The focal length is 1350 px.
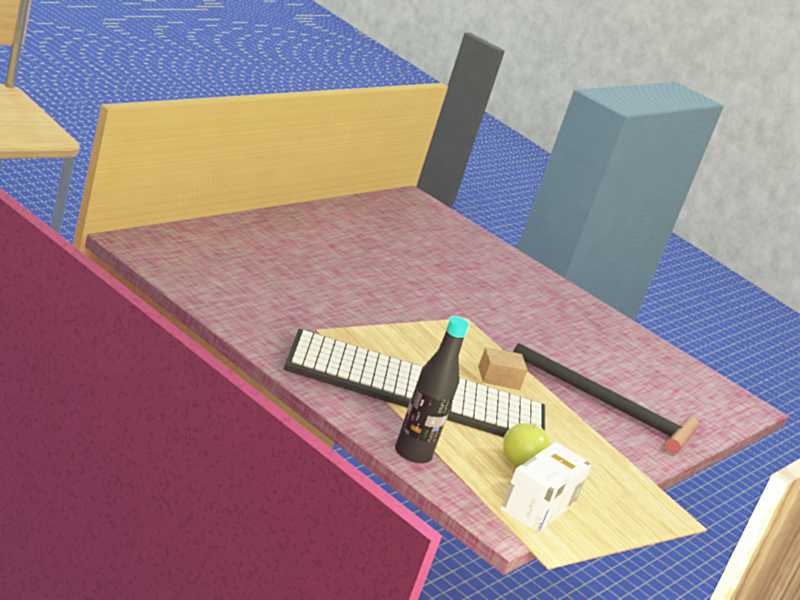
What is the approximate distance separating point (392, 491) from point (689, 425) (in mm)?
1220

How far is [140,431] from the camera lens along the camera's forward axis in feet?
6.440

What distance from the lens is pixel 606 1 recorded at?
5892 millimetres

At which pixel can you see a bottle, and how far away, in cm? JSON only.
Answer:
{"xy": [432, 397], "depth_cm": 197.8}

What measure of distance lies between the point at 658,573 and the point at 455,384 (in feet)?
5.420

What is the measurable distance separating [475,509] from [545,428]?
28.8cm

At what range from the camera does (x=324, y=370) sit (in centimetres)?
215.3

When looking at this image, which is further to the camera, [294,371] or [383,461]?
[294,371]

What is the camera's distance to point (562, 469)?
6.494 feet

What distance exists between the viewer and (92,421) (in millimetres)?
2035

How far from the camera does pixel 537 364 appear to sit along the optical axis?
2403 mm

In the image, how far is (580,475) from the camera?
199.5 cm

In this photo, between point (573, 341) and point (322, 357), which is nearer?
point (322, 357)

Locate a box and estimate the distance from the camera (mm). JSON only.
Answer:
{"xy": [546, 486], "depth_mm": 1925}

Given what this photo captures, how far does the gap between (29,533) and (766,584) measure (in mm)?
1163

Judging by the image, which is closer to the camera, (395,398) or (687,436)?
(395,398)

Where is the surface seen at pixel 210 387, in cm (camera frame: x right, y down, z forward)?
(-25.8, 11.9, 184.6)

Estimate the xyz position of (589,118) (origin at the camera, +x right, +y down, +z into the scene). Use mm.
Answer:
(479, -459, 3422)

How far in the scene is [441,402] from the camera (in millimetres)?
1982
